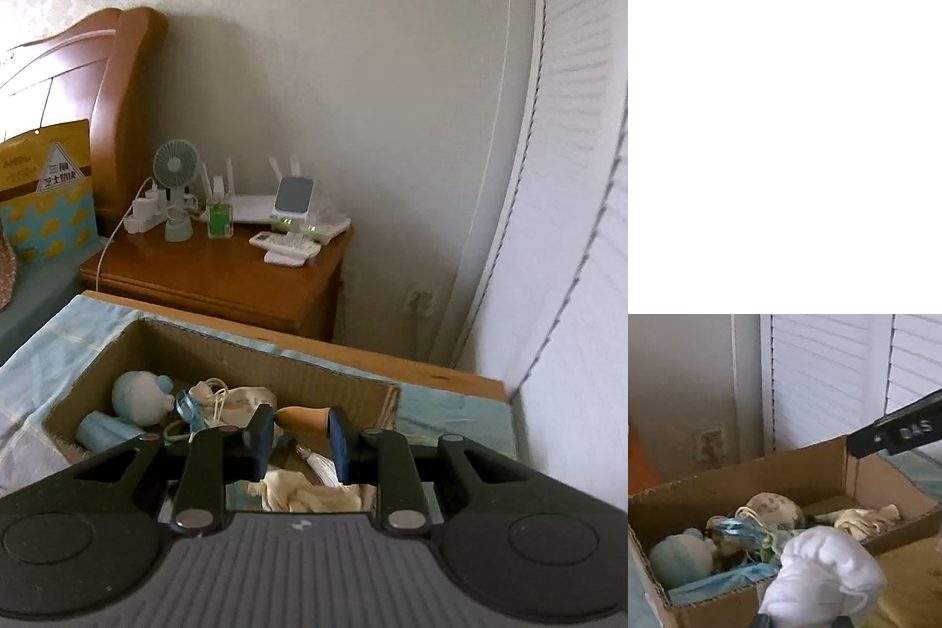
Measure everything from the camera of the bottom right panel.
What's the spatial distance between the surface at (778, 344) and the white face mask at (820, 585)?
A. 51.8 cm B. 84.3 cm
B
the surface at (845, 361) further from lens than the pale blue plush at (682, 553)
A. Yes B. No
A
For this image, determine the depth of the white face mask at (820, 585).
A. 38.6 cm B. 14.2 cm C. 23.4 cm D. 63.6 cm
B
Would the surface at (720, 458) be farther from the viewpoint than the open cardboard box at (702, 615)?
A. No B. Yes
B
